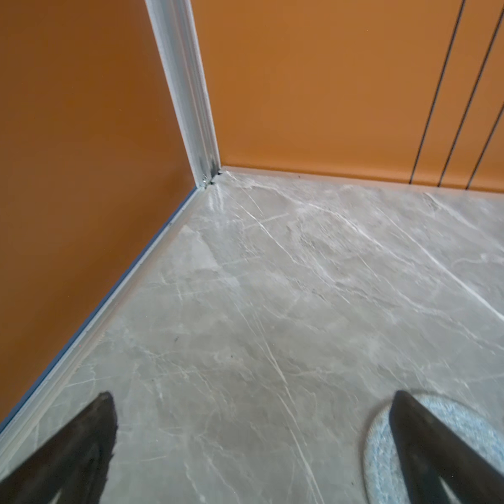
Please estimate the fingertips' distance from the grey-blue knitted round coaster at (385,485). Report lengths in centimetres. Round it.
=> The fingertips are 15 centimeters from the grey-blue knitted round coaster at (385,485).
